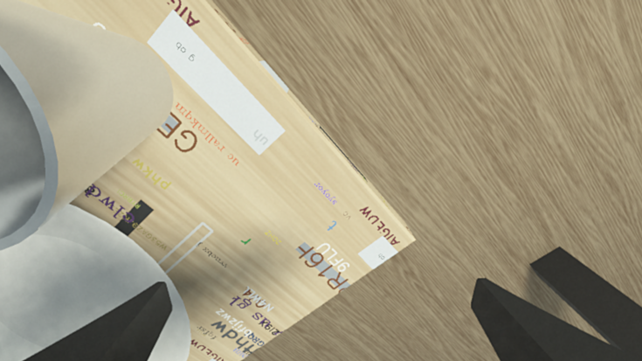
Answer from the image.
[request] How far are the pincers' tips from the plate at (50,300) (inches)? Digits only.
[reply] 9.0
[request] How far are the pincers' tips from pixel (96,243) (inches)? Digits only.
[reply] 6.7
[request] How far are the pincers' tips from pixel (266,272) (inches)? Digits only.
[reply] 4.9
